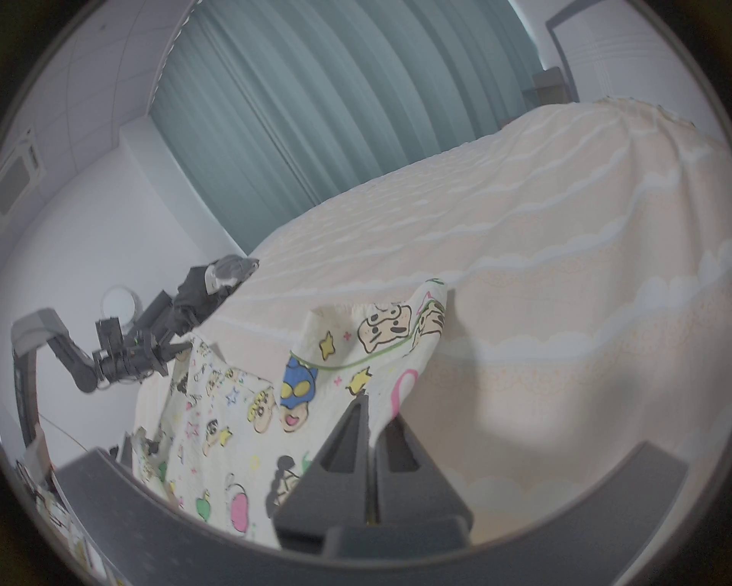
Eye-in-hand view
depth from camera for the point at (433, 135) 35.8 inches
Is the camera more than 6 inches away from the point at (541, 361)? Nope
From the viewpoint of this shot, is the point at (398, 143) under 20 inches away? Nope
